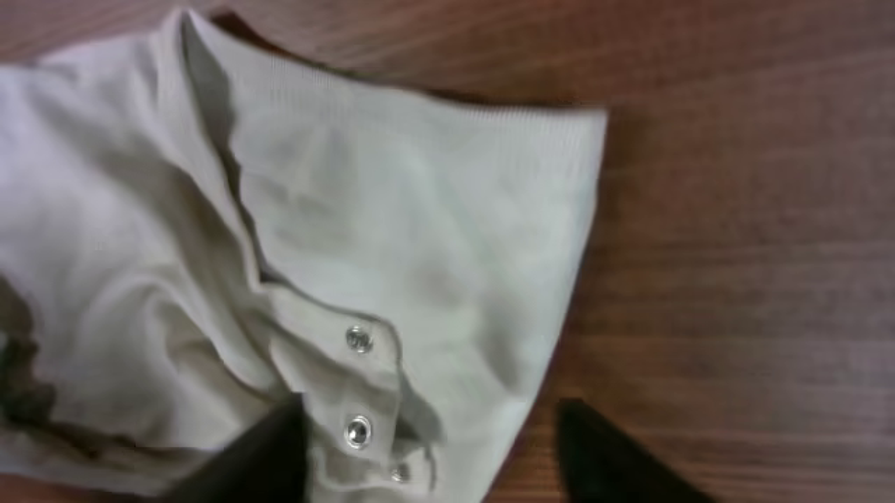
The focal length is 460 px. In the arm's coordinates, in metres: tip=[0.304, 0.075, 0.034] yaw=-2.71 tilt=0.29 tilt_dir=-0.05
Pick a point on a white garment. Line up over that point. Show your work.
White garment: pixel (259, 204)
Where the gripper would land: (480, 326)
Gap right in the image ≈ -0.072 m
Gap up in the image ≈ 0.032 m
Image right, in the arm's axes = (cos(yaw), sin(yaw)) = (cos(-2.71), sin(-2.71)) = (-0.908, -0.418)
Image up, in the arm's axes = (-sin(yaw), cos(yaw)) = (0.418, -0.908)
Move = gap right * image right + gap up * image up = -0.072 * (-0.908, -0.418) + 0.032 * (0.418, -0.908) = (0.079, 0.001) m
Goal = tip + move = (0.304, 0.075) + (0.079, 0.001) = (0.383, 0.076) m
Length of the move = sqrt(0.079^2 + 0.001^2) = 0.079 m
Lined up to begin with (within 0.02 m)? 0.079 >= 0.02, so no
